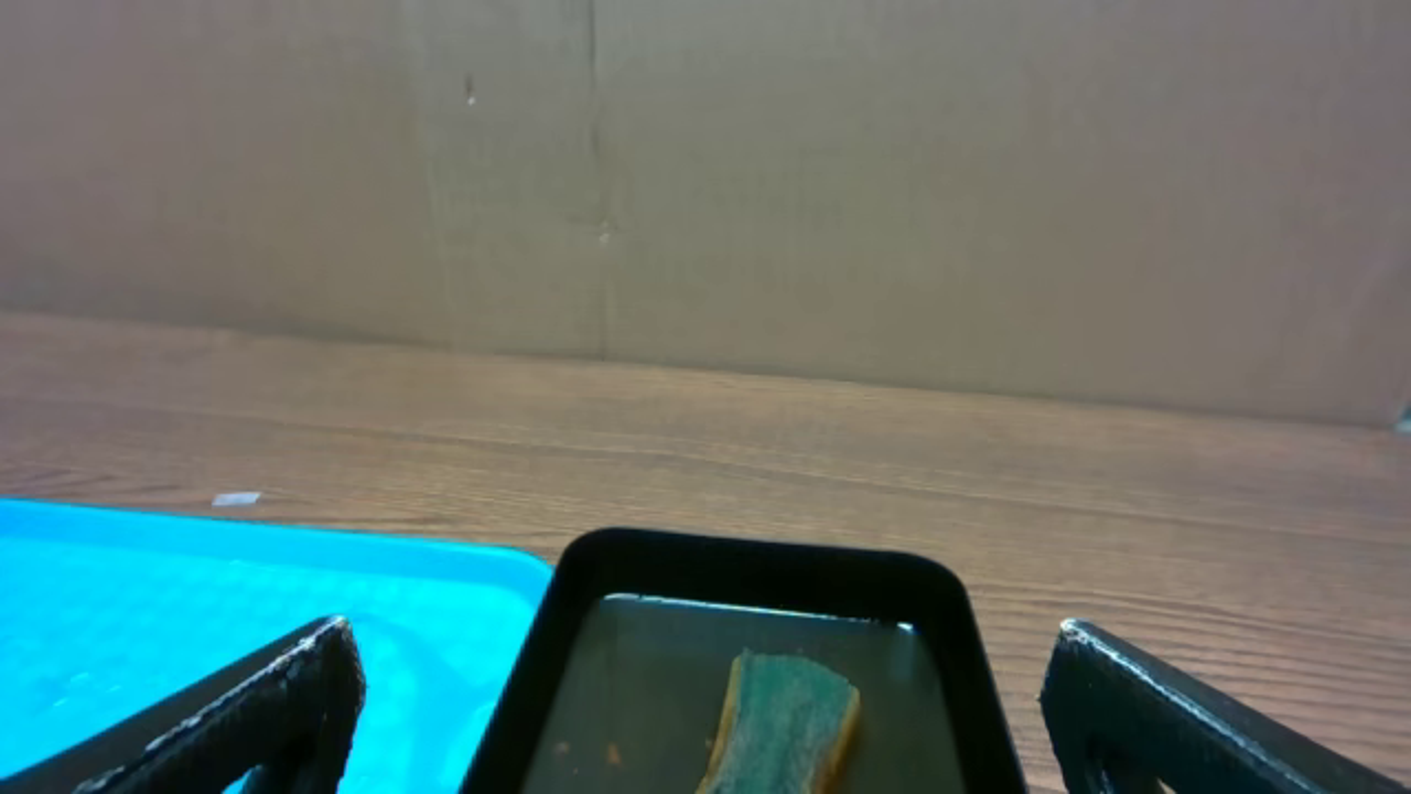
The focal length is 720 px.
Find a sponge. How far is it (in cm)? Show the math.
Position in the image: (790, 709)
Edge pixels: (722, 717), (845, 751)
Span in the image = √((845 − 722)² + (751 − 717)²) = 128 px
Real span ≈ 4.6 cm
Distance from the camera = focal length × real span / span in the image = 720 × 4.6 / 128 = 25.9 cm
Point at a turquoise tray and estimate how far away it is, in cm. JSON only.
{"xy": [144, 596], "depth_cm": 36.2}
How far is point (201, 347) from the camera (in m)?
0.67
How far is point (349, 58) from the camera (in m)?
0.57
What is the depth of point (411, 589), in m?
0.37
